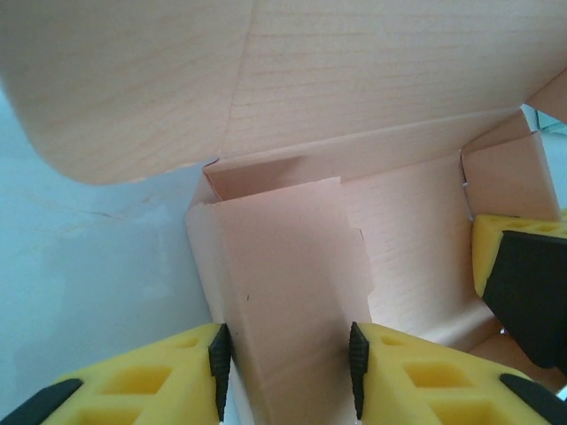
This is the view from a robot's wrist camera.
Depth estimate for the spot at <187, 204>, please. Give it in cm. Roughly is fine.
Answer: 12
How far into the scene is the spot at <452, 381>, counting from the camera, in cm? Roughly is fine.
Answer: 7
What's the 3D distance the spot at <304, 333> to the spot at <401, 304>, in cm? Roughly is fine.
Answer: 9
Does the spot at <304, 333> or the spot at <200, 374> sit farther from the camera?
Answer: spot at <304, 333>
